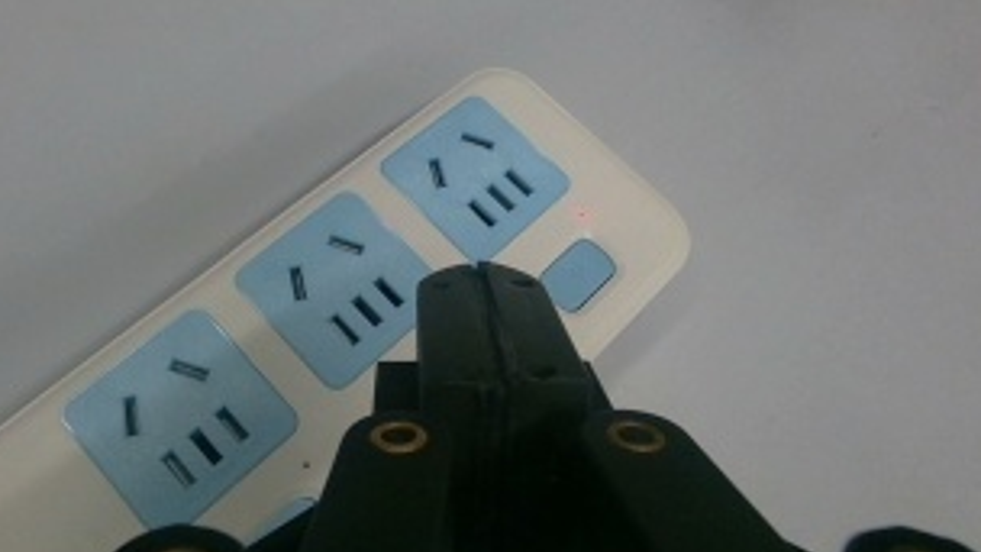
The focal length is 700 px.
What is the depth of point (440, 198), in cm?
16.0
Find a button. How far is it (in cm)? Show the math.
Pixel: (579, 272)
Edge pixels: (559, 256), (596, 293)
Span in pixels = sqrt((596 - 559)^2 + (293 - 256)^2) = 52 px
Actual span ≈ 1.2 cm
Depth = focal length * actual span / span in pixels = 700 * 1.2 / 52 = 16.2 cm
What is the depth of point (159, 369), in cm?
13.9
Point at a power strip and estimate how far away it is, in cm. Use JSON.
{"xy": [185, 430], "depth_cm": 13.5}
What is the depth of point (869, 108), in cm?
22.3
